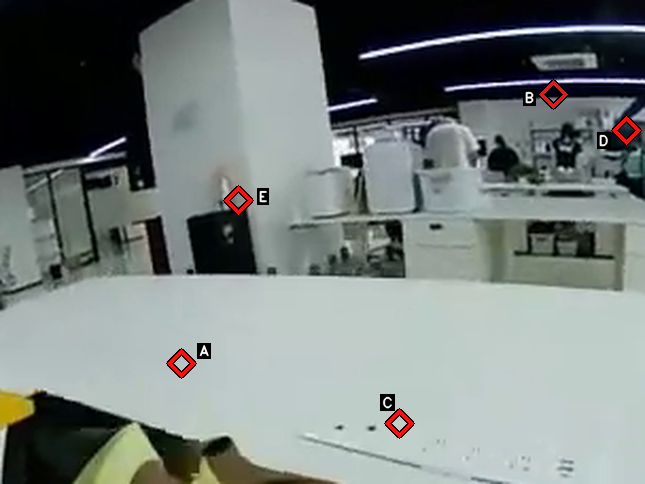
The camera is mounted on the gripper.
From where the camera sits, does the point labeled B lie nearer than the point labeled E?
No
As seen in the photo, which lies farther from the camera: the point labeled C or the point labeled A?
The point labeled A
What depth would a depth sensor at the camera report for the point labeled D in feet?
14.8 feet
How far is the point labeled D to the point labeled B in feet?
4.7 feet
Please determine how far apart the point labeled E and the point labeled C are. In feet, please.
7.9 feet
